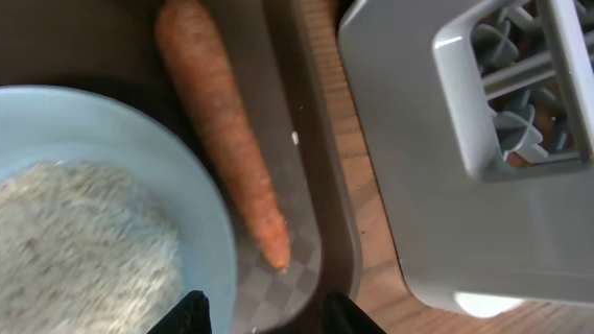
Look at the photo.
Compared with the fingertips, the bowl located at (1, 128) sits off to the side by 91 mm left.
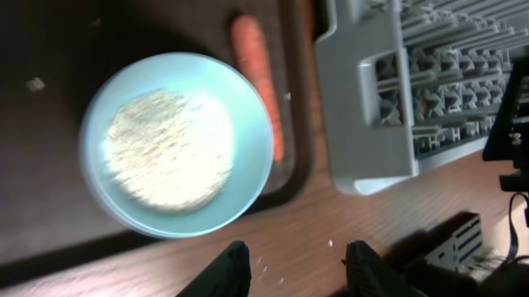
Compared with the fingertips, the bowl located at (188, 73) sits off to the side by 76 mm left.
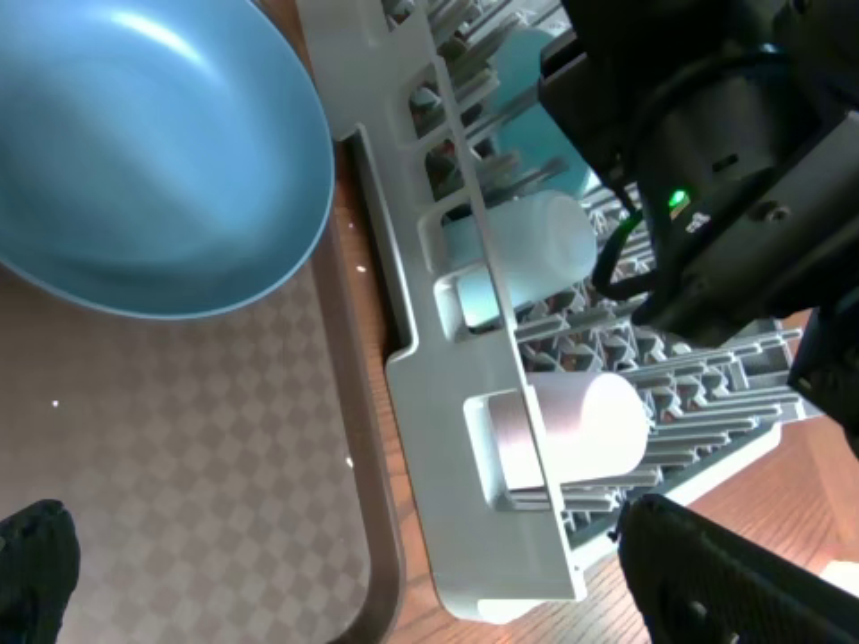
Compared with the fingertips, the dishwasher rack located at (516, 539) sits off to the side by 93 mm right.
